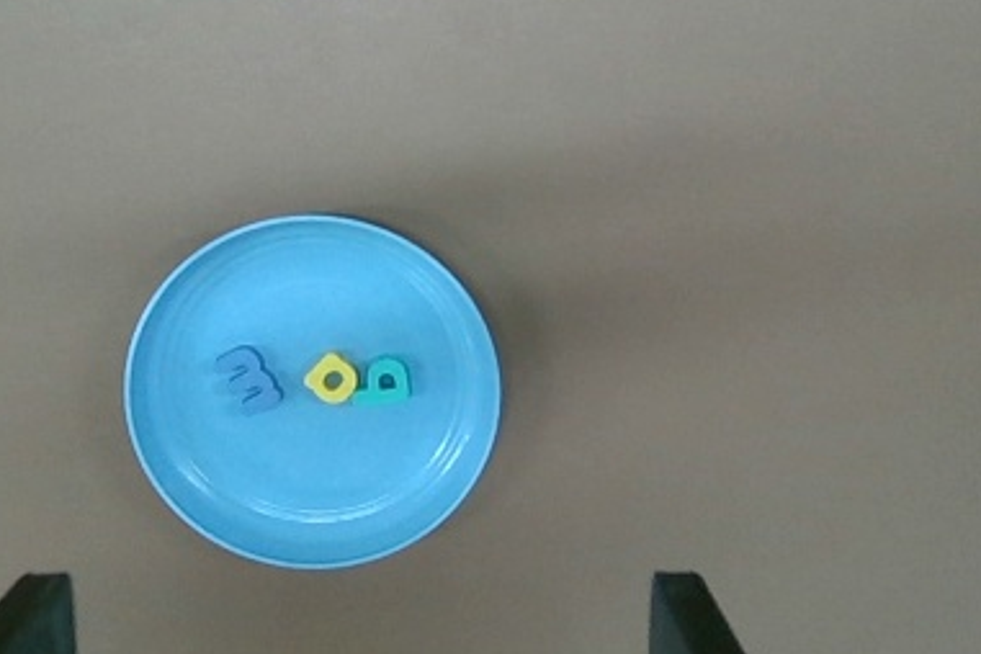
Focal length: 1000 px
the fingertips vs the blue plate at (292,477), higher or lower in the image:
lower
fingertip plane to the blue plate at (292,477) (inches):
15.0
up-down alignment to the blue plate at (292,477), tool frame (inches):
4.5 down
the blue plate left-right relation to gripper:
left
